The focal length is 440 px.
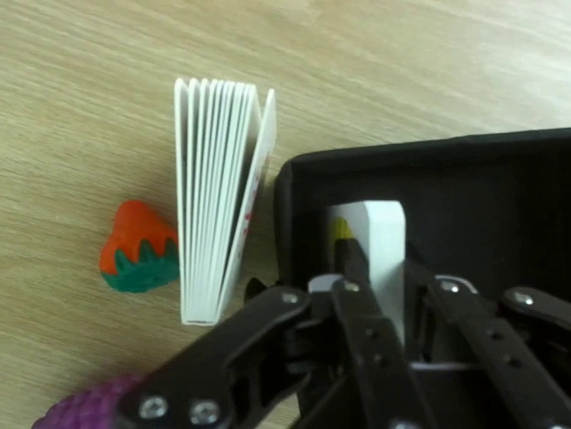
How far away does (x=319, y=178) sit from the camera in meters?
0.247

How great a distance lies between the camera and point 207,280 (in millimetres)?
158

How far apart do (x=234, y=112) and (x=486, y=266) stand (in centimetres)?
18.2

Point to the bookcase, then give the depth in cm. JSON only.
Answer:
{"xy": [537, 221], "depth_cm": 25.4}

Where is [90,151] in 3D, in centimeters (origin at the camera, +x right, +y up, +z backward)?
(-11.2, 3.7, -25.7)

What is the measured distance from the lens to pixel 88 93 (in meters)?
0.256

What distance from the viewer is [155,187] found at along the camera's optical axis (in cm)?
25.7

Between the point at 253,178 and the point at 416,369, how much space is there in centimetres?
9.1

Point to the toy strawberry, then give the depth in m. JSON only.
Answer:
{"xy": [139, 248], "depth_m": 0.213}

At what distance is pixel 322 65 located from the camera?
25.8 cm

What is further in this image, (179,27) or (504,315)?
(179,27)

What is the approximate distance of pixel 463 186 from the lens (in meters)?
0.254

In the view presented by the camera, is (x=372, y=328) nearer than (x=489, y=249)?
Yes

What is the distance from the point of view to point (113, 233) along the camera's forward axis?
8.89 inches

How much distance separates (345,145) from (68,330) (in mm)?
194

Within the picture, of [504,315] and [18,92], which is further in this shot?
[18,92]

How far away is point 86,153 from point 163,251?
8.6 centimetres

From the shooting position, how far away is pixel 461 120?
0.849ft

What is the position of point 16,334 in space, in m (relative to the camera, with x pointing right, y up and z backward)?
(-0.155, -0.069, -0.257)
